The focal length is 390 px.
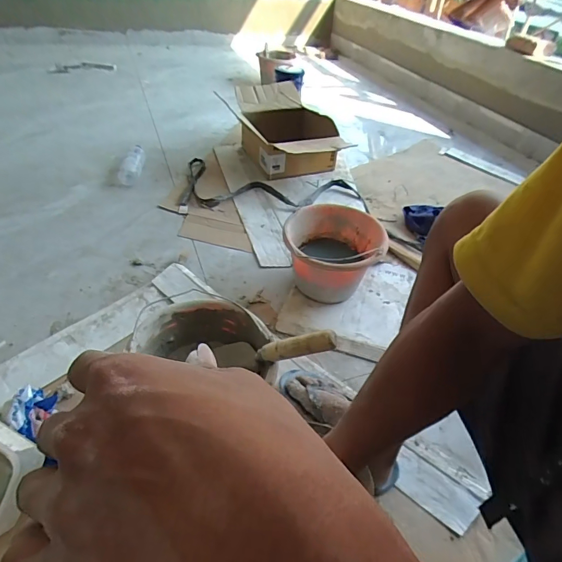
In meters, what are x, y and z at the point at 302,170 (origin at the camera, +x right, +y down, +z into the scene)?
(0.076, -0.396, 1.406)

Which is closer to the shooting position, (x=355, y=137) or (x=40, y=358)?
(x=40, y=358)

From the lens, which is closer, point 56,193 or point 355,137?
point 56,193

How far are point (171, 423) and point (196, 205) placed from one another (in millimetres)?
1175

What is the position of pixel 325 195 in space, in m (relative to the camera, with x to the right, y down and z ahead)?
(0.150, -0.288, 1.316)

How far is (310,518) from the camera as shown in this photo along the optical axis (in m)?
0.097

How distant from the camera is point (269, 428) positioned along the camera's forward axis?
11.7 centimetres

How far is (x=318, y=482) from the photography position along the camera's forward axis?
104mm

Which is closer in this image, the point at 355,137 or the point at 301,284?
the point at 301,284

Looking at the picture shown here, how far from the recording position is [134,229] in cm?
112.4

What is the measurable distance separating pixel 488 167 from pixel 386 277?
935mm

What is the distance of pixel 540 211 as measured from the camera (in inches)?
9.70

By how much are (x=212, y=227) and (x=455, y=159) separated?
1.125m

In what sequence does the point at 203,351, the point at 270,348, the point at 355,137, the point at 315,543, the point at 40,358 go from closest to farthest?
the point at 315,543 → the point at 203,351 → the point at 270,348 → the point at 40,358 → the point at 355,137

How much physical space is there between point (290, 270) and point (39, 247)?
0.686 metres

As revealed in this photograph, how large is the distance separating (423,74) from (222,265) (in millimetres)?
1937

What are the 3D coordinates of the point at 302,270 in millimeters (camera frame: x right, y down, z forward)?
(47, -24, 874)

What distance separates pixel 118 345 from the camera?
80.2cm

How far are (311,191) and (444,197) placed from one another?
0.471m

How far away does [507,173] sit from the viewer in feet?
5.098

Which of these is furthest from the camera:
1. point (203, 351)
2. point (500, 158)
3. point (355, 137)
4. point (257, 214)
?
point (355, 137)

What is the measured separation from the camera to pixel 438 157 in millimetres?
1658

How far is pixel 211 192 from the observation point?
1.285 meters
